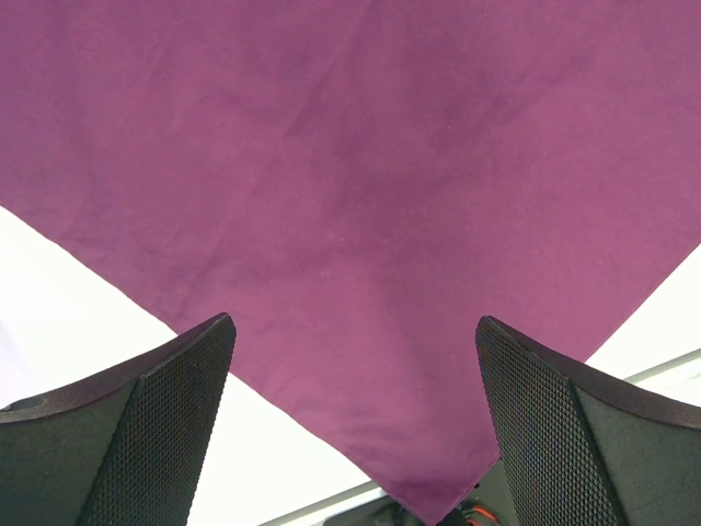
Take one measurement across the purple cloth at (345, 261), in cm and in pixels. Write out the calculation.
Actual span ≈ 48.2 cm
Edge pixels: (83, 261), (679, 261)
Span in pixels = 679 - 83 = 596 px
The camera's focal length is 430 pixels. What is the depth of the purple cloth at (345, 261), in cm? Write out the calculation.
Distance from the camera = focal length · actual span / span in pixels = 430 · 48.2 / 596 = 34.8 cm
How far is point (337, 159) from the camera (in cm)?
33.0
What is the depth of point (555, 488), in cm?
9.1
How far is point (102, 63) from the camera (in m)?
0.33
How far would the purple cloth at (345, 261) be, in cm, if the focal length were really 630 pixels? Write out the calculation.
Distance from the camera = focal length · actual span / span in pixels = 630 · 48.2 / 596 = 50.9 cm
